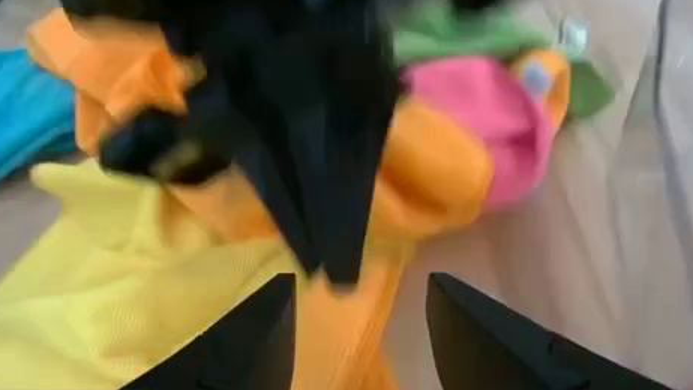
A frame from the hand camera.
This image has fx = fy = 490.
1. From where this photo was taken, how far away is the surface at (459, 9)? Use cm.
18.3 centimetres
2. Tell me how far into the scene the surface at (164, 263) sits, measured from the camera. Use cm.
26.6 centimetres
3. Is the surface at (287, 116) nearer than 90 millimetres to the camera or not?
no
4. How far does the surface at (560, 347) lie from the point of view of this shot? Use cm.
7.1 centimetres
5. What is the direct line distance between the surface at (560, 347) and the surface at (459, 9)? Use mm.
144 millimetres
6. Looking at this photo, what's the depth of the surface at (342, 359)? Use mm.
229 millimetres
